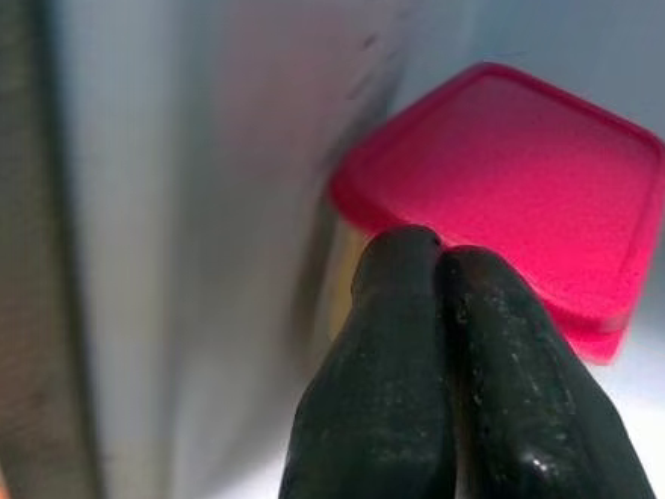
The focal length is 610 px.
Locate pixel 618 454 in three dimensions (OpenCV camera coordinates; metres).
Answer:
(0.028, 0.020, 0.058)

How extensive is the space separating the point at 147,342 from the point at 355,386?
0.178ft

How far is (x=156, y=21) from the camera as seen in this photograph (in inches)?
2.92

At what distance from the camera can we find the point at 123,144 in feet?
0.27

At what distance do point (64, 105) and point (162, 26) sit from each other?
15mm

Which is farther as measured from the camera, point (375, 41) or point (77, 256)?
point (375, 41)

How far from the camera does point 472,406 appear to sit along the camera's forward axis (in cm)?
6.4

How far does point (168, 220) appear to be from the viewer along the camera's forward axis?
91 millimetres

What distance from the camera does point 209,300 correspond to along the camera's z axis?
0.11 meters

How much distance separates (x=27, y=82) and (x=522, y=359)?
6.5cm

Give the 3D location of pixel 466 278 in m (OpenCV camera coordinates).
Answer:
(0.017, 0.004, 0.077)

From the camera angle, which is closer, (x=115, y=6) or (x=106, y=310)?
(x=115, y=6)

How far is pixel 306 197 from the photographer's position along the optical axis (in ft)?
0.43

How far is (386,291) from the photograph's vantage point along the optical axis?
2.98 inches

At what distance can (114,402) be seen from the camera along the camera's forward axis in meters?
0.12

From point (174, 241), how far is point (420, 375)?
4.7 centimetres

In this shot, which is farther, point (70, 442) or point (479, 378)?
point (70, 442)
